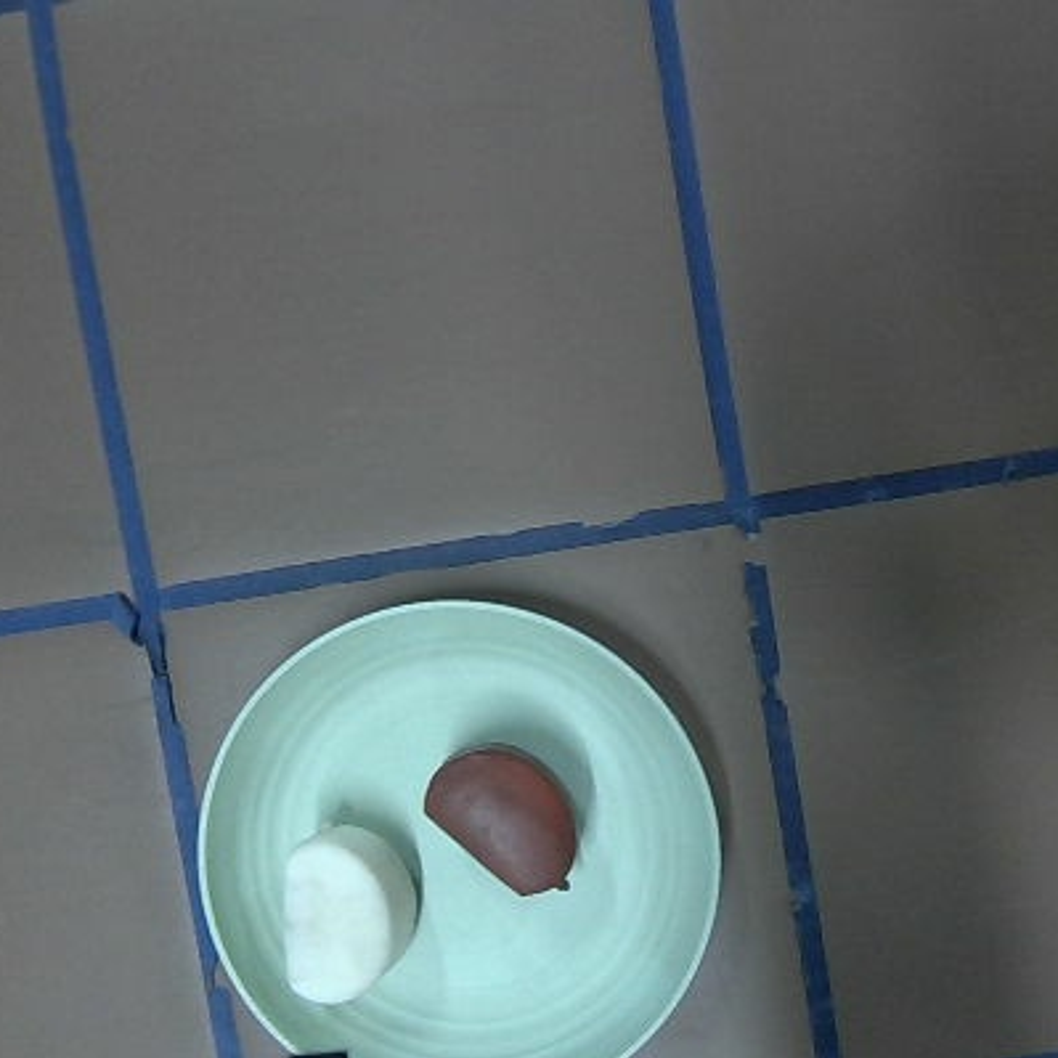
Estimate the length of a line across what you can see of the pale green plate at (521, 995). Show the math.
Actual size ≈ 20.6 cm
Edges: (237, 723), (684, 988)
Size in the image = √((684 − 237)² + (988 − 723)²) = 520 px
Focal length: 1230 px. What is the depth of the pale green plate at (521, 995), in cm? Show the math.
Depth = focal length × actual size / size in the image = 1230 × 20.6 / 520 = 48.7 cm
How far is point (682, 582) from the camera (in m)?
0.482
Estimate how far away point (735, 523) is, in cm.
47.9
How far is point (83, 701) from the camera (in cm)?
50.7
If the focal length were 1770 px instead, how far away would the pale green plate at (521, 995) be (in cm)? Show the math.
Depth = focal length × actual size / size in the image = 1770 × 20.6 / 520 = 70.1 cm
